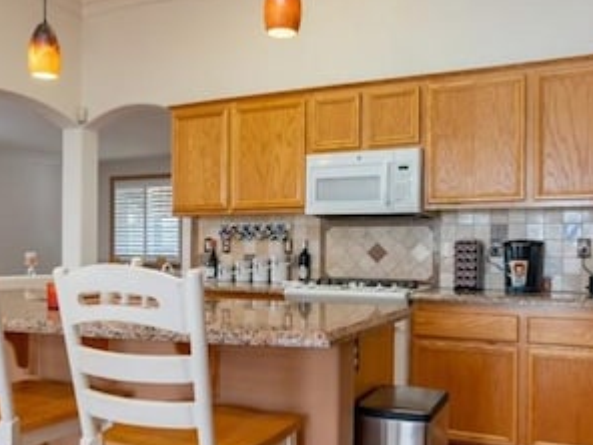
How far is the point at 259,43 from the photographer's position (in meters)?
4.74

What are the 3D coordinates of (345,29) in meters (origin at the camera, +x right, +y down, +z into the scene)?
(0.33, -1.32, 4.45)

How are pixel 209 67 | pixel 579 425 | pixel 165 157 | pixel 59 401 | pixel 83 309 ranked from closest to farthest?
pixel 83 309, pixel 59 401, pixel 579 425, pixel 209 67, pixel 165 157

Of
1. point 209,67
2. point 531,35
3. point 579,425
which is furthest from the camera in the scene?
point 209,67

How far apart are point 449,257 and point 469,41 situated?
1.36m

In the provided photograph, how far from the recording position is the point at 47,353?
2328 mm

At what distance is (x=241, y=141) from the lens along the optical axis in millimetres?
4491

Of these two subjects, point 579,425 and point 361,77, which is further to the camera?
point 361,77

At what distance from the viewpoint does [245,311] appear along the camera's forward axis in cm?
212

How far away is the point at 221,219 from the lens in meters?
4.92

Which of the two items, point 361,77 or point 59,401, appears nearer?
point 59,401

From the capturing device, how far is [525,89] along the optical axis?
12.1 ft

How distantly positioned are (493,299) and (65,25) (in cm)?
401

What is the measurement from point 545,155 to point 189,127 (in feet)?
8.09

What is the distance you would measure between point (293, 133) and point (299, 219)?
2.16ft

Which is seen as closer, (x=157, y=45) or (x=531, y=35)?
(x=531, y=35)

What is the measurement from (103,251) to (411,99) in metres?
7.57

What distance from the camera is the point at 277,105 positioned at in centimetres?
439

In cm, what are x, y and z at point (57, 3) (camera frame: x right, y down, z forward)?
(-193, -175, 511)

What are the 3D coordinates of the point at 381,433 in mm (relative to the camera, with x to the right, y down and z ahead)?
(263, 662, 1959)

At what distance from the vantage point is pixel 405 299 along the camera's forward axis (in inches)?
138

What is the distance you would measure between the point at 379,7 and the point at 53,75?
2350 millimetres

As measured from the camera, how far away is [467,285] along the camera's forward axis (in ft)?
12.8
